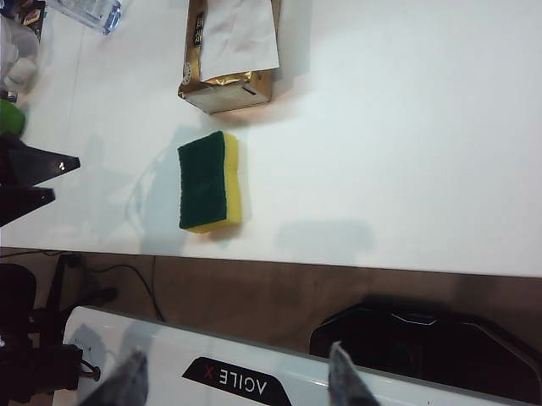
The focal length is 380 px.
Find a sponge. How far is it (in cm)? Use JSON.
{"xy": [209, 183], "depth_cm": 42.5}
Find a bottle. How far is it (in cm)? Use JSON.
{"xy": [98, 14], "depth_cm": 63.7}
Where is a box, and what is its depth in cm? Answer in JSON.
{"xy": [246, 89], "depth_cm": 40.6}
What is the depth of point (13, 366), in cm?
45.8
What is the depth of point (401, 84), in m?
0.345
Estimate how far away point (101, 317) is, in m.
0.556
